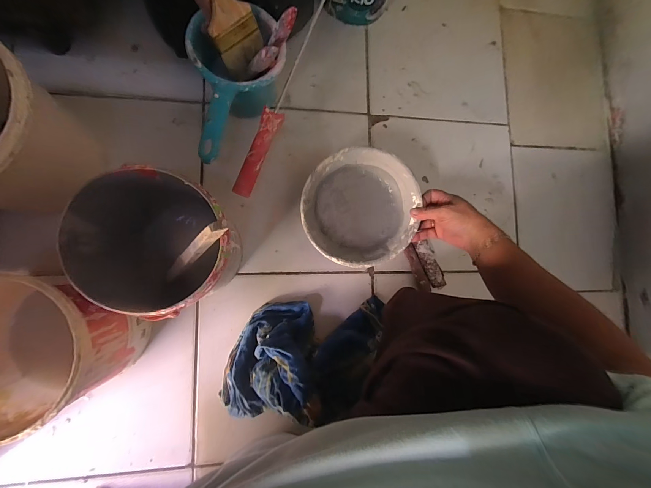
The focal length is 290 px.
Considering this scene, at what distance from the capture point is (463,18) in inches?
25.16

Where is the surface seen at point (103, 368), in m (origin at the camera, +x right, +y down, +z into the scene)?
(-0.290, 0.162, 0.379)

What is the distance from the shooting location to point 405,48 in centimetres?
61.7

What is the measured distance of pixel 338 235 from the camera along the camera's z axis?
0.547 m

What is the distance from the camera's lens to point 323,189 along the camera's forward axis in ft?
1.741

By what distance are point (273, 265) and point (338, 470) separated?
38.4 centimetres

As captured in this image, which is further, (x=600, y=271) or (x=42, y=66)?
(x=600, y=271)

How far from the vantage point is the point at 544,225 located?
0.638 metres

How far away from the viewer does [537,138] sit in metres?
0.643

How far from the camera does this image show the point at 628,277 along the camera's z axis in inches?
24.95

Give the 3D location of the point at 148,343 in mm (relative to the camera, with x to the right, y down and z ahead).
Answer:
(-299, 169, 490)

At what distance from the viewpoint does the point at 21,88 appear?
0.335 m

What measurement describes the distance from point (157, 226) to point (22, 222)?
237 mm

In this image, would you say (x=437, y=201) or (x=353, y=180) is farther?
(x=353, y=180)

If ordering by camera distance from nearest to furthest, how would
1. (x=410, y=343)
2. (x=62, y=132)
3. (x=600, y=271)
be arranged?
(x=410, y=343) → (x=62, y=132) → (x=600, y=271)

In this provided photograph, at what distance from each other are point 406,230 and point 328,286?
177 millimetres

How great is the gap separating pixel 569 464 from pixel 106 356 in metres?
0.473

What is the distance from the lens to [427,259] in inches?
22.51

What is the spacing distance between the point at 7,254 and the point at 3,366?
7.52 inches

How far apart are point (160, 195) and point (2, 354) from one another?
0.303 m

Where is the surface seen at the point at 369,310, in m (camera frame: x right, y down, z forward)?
(0.081, 0.122, 0.530)

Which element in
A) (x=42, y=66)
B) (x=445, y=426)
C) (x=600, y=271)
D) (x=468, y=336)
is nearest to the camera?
(x=445, y=426)
